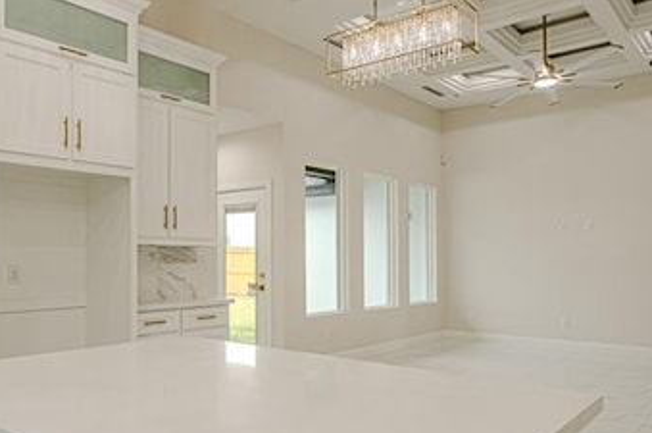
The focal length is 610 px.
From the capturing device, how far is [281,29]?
586 centimetres

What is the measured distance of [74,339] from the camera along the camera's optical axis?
3969 millimetres

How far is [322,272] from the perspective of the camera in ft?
22.8

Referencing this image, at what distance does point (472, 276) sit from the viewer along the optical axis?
8.77 metres

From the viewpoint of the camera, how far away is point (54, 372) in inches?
66.4

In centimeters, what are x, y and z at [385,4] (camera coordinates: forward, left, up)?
(540, -50, 184)

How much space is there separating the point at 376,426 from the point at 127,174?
3.00m

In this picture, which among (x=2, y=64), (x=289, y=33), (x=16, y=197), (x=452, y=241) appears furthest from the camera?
(x=452, y=241)

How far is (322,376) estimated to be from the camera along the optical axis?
1.70 metres

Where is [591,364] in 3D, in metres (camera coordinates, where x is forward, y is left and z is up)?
(7.17, -2.93, -1.66)

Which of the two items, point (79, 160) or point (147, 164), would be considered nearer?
point (79, 160)

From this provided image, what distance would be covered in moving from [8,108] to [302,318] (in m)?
3.72

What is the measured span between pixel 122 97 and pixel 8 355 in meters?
1.78

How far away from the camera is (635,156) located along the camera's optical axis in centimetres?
769

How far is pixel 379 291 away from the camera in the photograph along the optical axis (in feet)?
25.5

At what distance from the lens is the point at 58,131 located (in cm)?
339

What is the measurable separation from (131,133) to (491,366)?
4.73m

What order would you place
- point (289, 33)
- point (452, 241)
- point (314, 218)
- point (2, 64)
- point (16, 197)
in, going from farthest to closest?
point (452, 241) > point (314, 218) > point (289, 33) > point (16, 197) > point (2, 64)

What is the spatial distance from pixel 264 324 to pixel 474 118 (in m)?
4.63

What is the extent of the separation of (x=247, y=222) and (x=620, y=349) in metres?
4.72

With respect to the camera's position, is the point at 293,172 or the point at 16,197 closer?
the point at 16,197

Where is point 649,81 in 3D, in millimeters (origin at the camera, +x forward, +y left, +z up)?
(7622, -3737, 1573)
